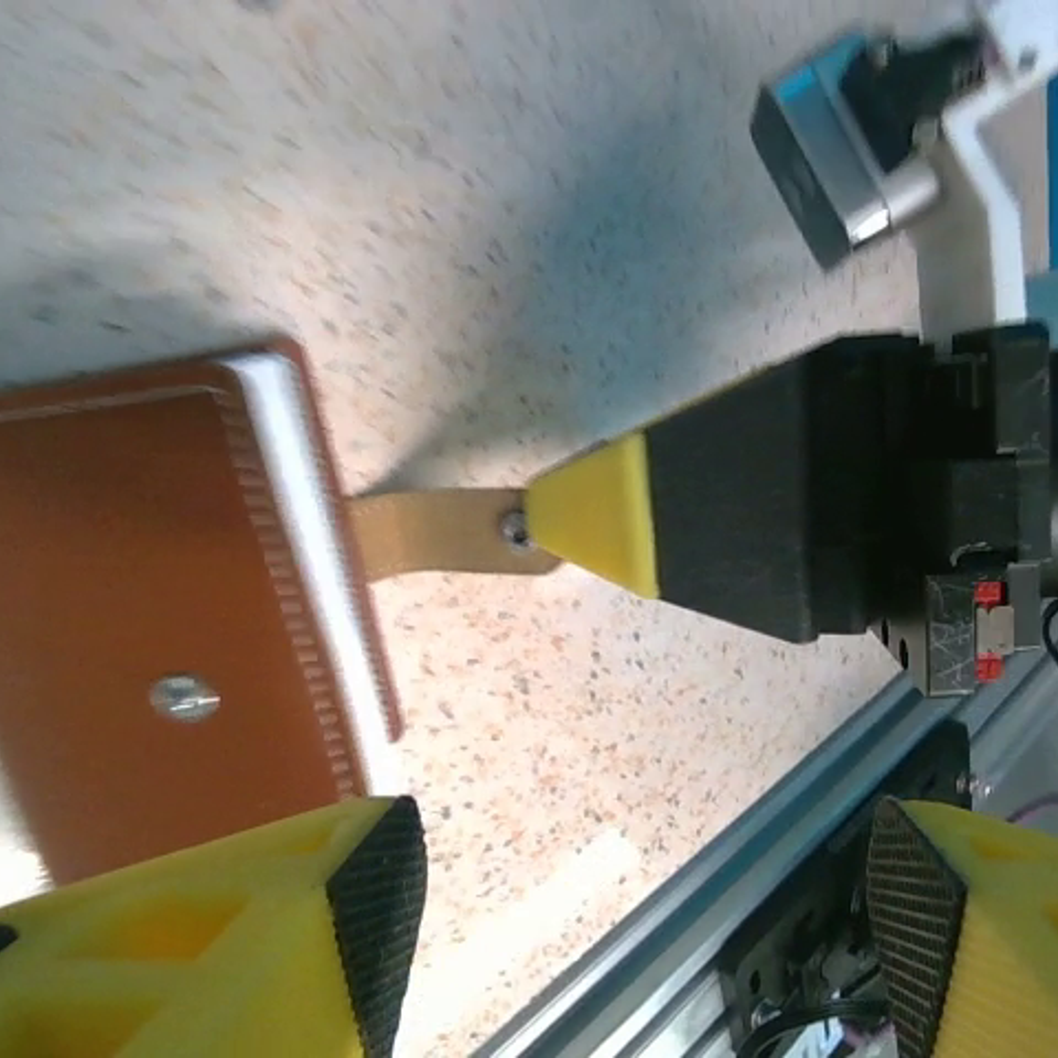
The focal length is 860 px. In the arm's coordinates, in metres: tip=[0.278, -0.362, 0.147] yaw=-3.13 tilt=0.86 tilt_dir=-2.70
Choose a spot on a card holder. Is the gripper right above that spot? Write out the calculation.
Card holder: pixel (117, 607)
Going straight down, the gripper lands at: (201, 618)
Error right in the picture ≈ -0.025 m
Error up in the picture ≈ 0.013 m
Picture right, in the arm's axes = (cos(yaw), sin(yaw)) = (cos(-3.13), sin(-3.13)) = (-1.000, -0.012)
Picture up, in the arm's axes = (-sin(yaw), cos(yaw)) = (0.012, -1.000)
Move = error right · picture right + error up · picture up = -0.025 · (-1.000, -0.012) + 0.013 · (0.012, -1.000) = (0.025, -0.013) m
Target = tip + move = (0.278, -0.362) + (0.025, -0.013) = (0.303, -0.375) m
Length of the move = √(0.025² + (-0.013)²) = 0.028 m
Lined up (within 0.02 m)? 0.028 ≥ 0.02, so no
